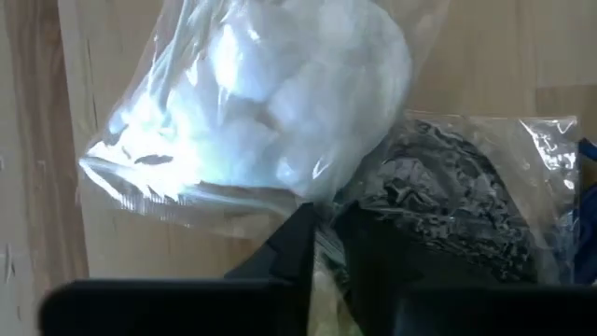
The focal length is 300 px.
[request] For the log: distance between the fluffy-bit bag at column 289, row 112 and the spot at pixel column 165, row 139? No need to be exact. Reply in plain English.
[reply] Straight-line distance, the fluffy-bit bag at column 289, row 112 to the spot at pixel column 165, row 139: 4 centimeters.
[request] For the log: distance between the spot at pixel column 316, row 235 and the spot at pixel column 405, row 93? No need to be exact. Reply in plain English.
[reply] Straight-line distance, the spot at pixel column 316, row 235 to the spot at pixel column 405, row 93: 6 centimeters.
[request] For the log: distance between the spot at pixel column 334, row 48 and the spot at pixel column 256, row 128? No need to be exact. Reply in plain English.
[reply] Straight-line distance, the spot at pixel column 334, row 48 to the spot at pixel column 256, row 128: 3 centimeters.
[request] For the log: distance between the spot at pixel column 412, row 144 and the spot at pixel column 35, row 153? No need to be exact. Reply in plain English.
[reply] Straight-line distance, the spot at pixel column 412, row 144 to the spot at pixel column 35, row 153: 13 centimeters.
